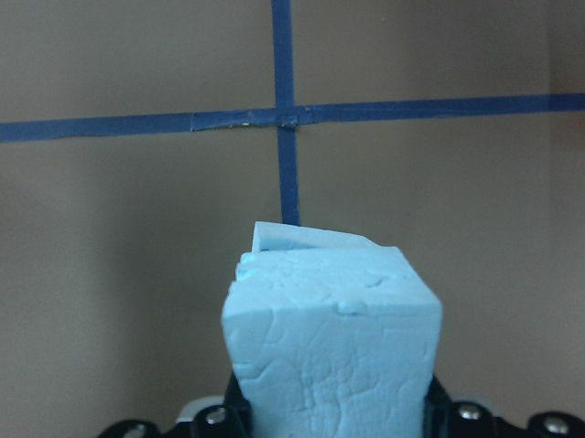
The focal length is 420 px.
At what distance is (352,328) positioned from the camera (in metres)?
0.115

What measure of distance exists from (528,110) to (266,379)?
0.215m

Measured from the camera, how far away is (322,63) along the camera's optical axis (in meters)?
0.228

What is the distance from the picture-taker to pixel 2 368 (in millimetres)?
231

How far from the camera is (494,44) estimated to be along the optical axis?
9.24 inches

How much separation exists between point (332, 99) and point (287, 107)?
2.5cm

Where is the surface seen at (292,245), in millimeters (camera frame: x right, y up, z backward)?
(0, -14, -216)

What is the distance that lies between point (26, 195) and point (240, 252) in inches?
4.56

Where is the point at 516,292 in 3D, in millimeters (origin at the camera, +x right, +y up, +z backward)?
(133, -43, -251)

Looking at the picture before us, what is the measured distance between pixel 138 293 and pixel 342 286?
0.489ft

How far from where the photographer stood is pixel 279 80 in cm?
22.7

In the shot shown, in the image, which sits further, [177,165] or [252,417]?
[177,165]

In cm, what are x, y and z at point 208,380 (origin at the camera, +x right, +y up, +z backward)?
(-4.8, -9.2, -24.1)

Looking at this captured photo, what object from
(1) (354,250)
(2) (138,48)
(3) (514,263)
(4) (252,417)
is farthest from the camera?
(3) (514,263)

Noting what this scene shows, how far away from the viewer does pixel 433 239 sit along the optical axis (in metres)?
0.243

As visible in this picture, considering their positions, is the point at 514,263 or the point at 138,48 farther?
the point at 514,263

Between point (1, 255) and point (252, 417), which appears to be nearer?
point (252, 417)

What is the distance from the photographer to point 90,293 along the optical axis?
231 mm

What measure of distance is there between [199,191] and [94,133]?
2.41 inches

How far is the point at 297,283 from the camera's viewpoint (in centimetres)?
12.5

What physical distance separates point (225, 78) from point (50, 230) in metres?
0.123

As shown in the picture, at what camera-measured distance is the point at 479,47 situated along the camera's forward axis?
0.234m

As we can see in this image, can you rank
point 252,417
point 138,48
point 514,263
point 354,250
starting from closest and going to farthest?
point 252,417
point 354,250
point 138,48
point 514,263
